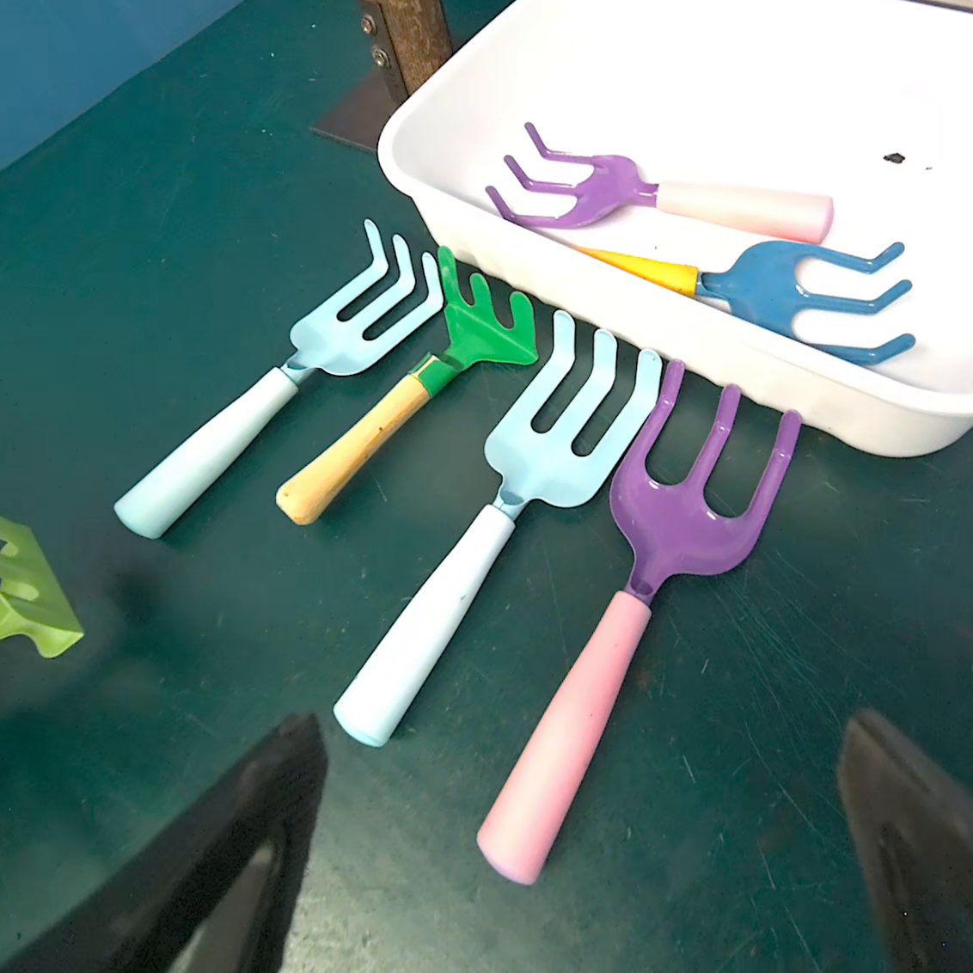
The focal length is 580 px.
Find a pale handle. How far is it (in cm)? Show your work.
Position in the image: (533, 803)
Edges: (539, 722), (595, 748)
Apparent size = √((595 - 539)² + (748 - 722)²) = 62 px
Real size ≈ 2.4 cm
Distance from the camera = focal length × real size / apparent size = 580 × 2.4 / 62 = 22.5 cm
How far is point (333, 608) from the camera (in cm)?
28.4
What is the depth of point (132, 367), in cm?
38.0
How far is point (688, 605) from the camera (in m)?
0.268
